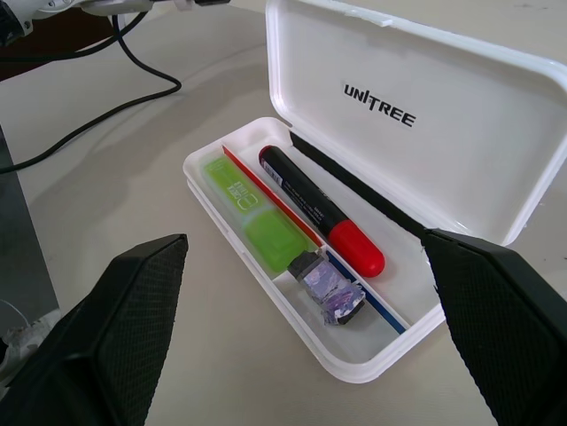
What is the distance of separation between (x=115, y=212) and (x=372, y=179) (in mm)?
192

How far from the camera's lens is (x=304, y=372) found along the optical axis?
17.0 centimetres

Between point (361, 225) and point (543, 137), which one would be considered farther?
point (361, 225)

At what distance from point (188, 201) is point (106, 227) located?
0.208 ft

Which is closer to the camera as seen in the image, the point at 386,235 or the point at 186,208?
the point at 386,235

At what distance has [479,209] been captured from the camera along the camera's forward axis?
0.166m

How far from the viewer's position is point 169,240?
3.65 inches

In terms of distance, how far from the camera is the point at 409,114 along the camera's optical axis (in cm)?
18.0

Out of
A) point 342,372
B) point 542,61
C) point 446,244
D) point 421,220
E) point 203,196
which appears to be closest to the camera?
point 446,244

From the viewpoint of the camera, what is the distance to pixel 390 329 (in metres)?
0.174

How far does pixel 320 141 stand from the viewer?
0.826 ft

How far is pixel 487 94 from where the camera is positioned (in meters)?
0.141

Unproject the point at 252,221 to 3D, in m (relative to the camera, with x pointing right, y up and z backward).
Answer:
(-0.017, -0.005, -0.225)

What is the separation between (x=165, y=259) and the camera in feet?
0.277

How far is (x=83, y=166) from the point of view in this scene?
315 mm

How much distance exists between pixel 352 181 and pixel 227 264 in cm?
9.8

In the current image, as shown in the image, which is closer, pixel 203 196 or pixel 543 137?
pixel 543 137

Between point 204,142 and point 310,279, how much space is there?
0.179 meters

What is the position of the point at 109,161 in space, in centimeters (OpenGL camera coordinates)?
(-15.3, 4.7, -31.2)

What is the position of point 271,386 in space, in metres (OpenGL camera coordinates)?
(-0.004, -0.084, -0.168)

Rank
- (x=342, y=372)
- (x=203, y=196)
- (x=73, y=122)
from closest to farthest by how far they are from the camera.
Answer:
1. (x=342, y=372)
2. (x=203, y=196)
3. (x=73, y=122)

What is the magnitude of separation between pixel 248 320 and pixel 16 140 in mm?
335

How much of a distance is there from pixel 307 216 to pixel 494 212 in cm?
10.3
